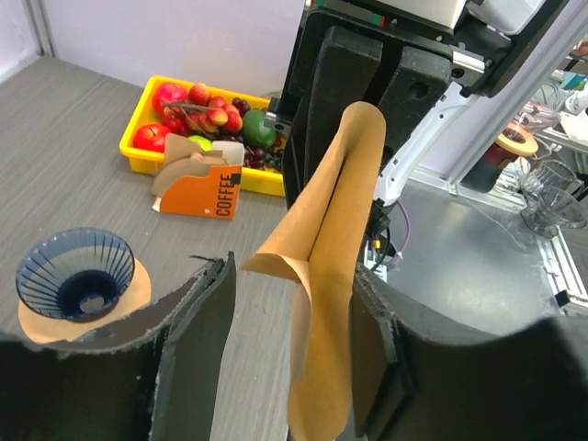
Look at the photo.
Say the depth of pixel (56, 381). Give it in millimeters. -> 41 millimeters
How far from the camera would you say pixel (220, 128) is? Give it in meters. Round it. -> 0.71 meters
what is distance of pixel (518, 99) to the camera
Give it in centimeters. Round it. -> 71 centimeters
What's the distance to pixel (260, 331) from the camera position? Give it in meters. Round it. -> 0.54 meters
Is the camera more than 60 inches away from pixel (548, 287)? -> No
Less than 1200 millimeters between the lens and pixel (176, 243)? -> Yes
